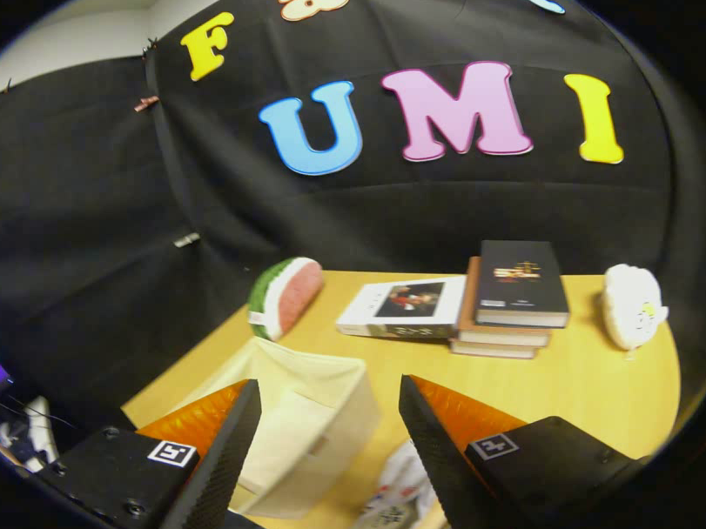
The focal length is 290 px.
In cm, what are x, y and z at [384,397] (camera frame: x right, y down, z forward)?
(5.6, 25.4, 43.0)

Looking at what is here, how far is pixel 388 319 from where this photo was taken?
1.767 feet

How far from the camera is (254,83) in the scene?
2.461 ft

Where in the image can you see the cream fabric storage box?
(309,429)

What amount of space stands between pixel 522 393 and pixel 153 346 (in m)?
1.241

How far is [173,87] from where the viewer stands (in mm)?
846

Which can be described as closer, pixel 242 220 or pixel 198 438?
pixel 198 438

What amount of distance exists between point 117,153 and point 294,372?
1229 millimetres

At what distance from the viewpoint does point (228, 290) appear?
122.3 cm

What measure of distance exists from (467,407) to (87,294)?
47.24 inches

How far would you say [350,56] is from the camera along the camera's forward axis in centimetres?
61.5

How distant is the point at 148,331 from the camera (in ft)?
3.019

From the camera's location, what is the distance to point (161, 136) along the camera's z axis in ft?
3.160

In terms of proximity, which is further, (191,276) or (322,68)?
(191,276)

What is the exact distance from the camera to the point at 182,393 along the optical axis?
1.689 ft

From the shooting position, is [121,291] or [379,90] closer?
[379,90]

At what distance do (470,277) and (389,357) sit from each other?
0.835ft

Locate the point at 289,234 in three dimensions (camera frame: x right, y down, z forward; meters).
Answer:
(-0.227, -0.125, 1.006)
